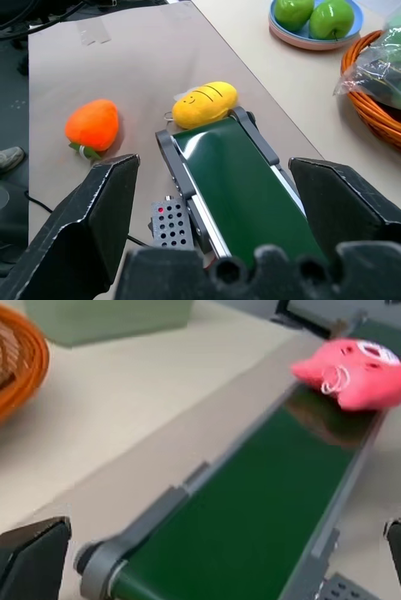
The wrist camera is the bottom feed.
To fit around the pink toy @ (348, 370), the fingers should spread 8.1 centimeters.
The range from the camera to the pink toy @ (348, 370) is 37.6 centimeters.
